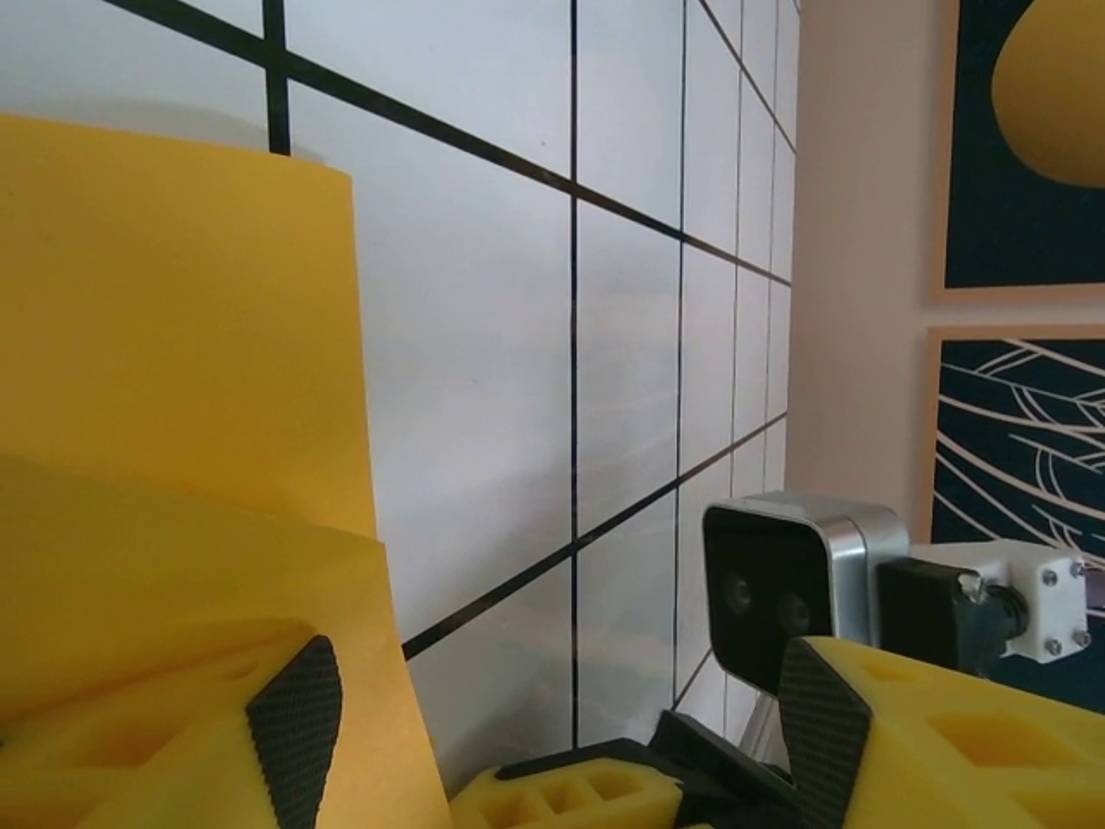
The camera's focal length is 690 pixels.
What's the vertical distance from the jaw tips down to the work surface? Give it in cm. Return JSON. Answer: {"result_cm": 4.2}
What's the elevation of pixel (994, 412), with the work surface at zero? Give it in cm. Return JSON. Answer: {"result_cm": 15.0}
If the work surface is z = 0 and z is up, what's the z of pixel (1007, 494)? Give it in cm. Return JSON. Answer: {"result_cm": 16.3}
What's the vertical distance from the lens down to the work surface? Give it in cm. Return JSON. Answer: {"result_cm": 8.3}
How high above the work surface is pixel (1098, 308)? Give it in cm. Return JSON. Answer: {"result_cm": 21.0}
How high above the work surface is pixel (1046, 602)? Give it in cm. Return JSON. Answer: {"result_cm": 11.0}
